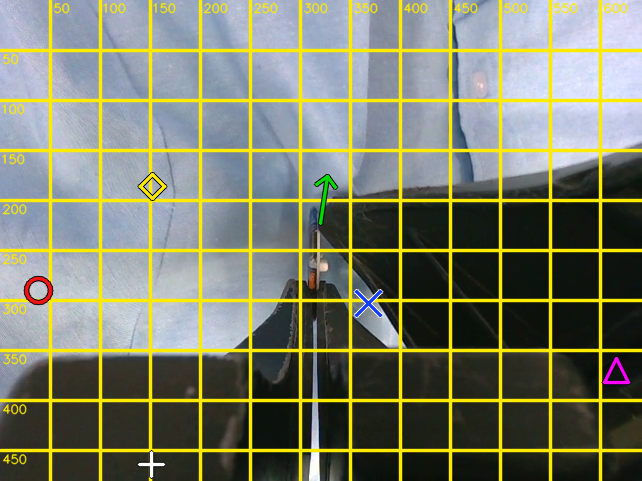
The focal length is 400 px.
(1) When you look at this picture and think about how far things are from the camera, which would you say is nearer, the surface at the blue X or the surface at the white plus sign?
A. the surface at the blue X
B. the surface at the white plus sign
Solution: B
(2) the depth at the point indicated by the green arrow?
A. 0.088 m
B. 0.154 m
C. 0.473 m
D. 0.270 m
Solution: B
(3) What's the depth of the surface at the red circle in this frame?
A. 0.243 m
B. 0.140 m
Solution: B
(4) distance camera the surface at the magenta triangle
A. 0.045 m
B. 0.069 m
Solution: B
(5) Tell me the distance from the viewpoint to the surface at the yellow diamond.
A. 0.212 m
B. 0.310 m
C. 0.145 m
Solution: C
